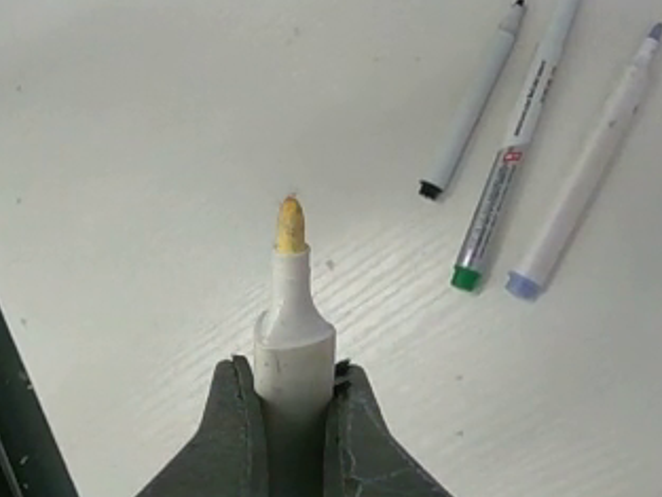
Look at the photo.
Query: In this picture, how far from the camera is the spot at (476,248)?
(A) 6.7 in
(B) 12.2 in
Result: B
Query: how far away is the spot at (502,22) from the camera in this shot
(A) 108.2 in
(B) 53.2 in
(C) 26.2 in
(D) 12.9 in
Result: D
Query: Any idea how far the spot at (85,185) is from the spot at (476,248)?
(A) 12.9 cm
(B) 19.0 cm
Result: B
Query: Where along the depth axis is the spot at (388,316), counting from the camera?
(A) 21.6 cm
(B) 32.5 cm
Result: B
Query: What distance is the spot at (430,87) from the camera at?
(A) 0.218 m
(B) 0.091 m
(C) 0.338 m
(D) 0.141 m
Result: C
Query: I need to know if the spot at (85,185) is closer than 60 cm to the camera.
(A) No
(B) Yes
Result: B
